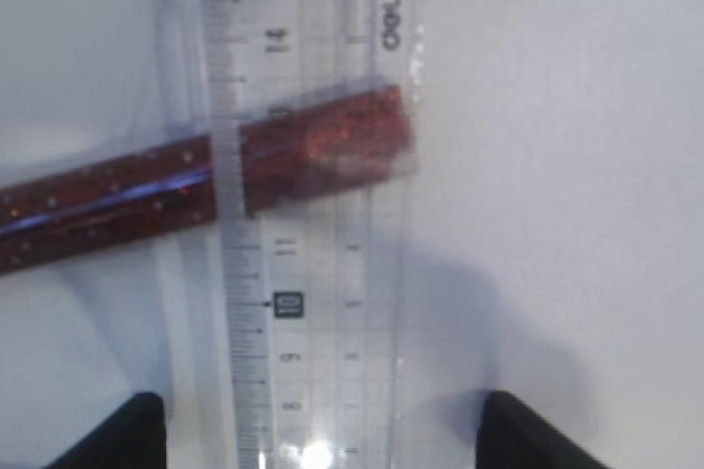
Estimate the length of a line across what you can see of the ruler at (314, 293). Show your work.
Actual span ~ 3.1 cm
Edge pixels: (227, 295), (399, 292)
Apparent span = sqrt((399 - 227)**2 + (295 - 292)**2) = 172 px
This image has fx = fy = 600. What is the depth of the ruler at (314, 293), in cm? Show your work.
Distance from the camera = focal length * actual span / apparent span = 600 * 3.1 / 172 = 10.8 cm
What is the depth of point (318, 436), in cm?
11.6
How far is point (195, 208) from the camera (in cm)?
9.4
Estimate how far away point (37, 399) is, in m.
0.12
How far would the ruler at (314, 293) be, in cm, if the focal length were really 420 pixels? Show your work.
Distance from the camera = focal length * actual span / apparent span = 420 * 3.1 / 172 = 7.6 cm
